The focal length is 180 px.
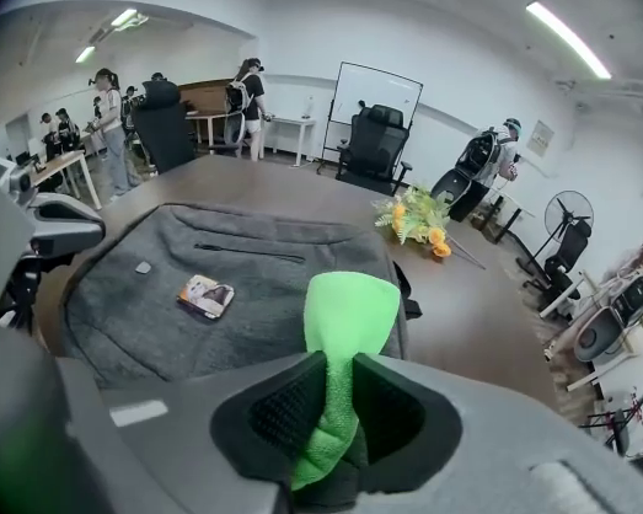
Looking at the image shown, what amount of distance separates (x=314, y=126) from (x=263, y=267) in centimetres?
350.0

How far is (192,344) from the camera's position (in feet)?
0.52

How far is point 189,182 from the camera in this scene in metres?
0.50

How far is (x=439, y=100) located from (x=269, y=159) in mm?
2936

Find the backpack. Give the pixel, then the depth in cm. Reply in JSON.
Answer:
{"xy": [273, 330], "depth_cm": 16.8}

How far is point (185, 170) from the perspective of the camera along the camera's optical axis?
0.56 meters

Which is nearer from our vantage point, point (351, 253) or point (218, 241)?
point (351, 253)

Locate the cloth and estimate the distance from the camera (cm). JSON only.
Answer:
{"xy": [344, 322], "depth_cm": 10.7}

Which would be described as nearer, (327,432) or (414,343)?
(327,432)

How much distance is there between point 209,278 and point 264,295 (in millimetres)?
85

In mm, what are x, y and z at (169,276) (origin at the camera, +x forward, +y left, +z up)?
(223, 214, -25)

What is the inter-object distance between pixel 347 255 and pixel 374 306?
11.7 centimetres

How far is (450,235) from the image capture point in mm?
493

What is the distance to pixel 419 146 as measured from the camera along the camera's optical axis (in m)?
2.55

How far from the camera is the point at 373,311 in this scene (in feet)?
0.37

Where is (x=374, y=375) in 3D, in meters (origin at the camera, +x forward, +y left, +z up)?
(0.076, -0.024, -0.056)

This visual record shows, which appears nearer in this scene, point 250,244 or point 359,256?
point 359,256

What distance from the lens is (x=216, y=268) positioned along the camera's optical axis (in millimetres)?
228

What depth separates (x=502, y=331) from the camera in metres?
0.26
